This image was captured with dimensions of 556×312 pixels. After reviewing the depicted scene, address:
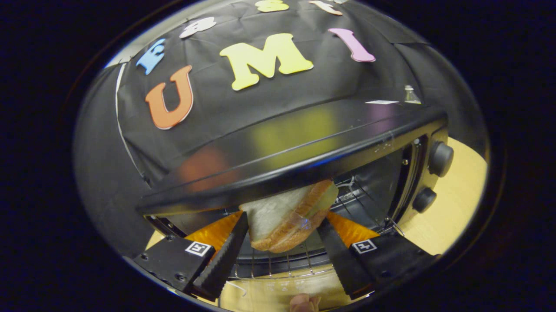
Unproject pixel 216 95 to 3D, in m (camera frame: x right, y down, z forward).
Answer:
(-0.237, -0.278, 0.422)

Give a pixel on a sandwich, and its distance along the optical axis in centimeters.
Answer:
[284, 216], 11.5 centimeters

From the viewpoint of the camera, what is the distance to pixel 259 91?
0.434 metres

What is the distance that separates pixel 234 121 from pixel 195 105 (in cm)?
18.3

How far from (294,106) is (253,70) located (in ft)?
0.739

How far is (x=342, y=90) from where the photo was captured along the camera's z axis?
438mm

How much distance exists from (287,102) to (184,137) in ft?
1.362

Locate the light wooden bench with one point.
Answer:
(451, 203)

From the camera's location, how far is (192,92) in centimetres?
40.3

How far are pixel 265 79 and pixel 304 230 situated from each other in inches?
20.35

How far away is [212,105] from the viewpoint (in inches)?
16.96

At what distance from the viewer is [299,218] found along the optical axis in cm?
11.3

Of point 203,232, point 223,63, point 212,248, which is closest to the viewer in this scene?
point 212,248

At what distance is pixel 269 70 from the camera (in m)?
0.411

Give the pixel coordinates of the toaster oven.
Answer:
(304, 147)

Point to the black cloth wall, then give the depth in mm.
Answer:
[217,108], 437 mm

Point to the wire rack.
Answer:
[310,263]

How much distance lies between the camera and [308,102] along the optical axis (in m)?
0.452

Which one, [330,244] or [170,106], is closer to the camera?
[330,244]

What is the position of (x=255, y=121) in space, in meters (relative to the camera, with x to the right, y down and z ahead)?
(-0.089, -0.159, 0.464)

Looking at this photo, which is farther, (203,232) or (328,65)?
(328,65)

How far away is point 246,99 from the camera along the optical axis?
440 millimetres
